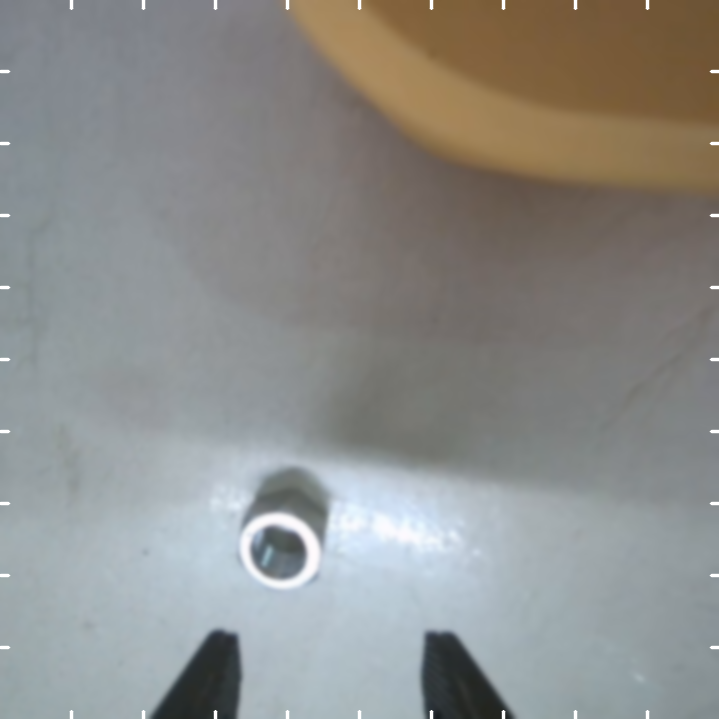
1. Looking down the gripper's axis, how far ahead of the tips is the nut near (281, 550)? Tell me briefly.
0.044 metres forward.
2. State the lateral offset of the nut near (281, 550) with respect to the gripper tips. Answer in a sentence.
That's 0.016 metres to the left.
